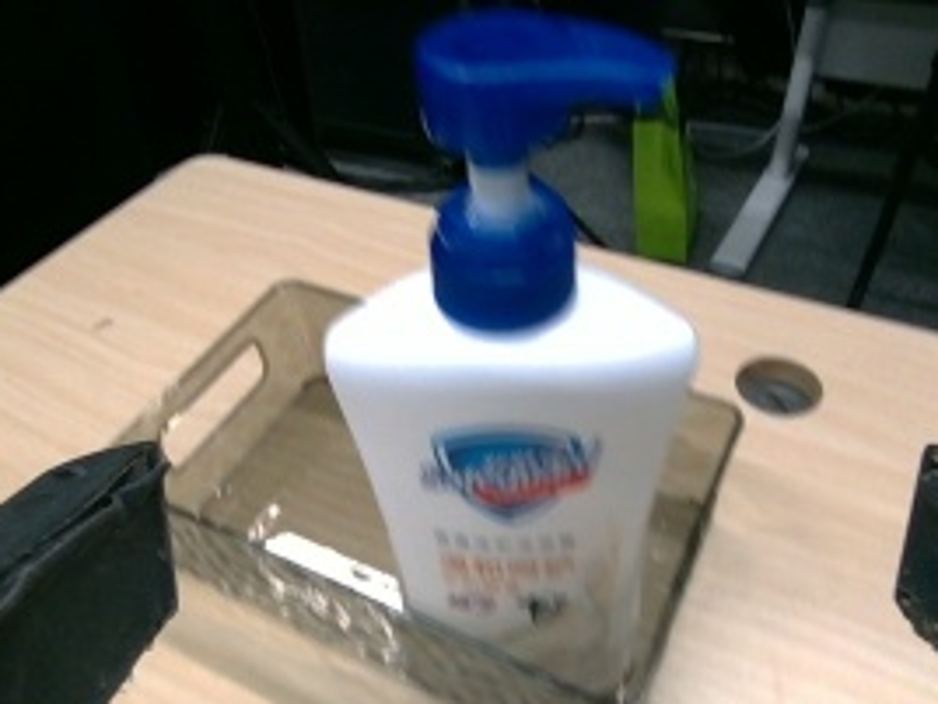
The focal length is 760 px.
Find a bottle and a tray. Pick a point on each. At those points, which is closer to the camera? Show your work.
Bottle: pixel (512, 366), depth ~ 18.8 cm
Tray: pixel (274, 516), depth ~ 41.8 cm
Depths: 18.8 < 41.8
Closer to the camera: bottle
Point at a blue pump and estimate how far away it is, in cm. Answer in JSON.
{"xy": [516, 68], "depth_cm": 15.2}
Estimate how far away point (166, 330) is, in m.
0.541
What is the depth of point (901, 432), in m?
0.423
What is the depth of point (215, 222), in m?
0.634
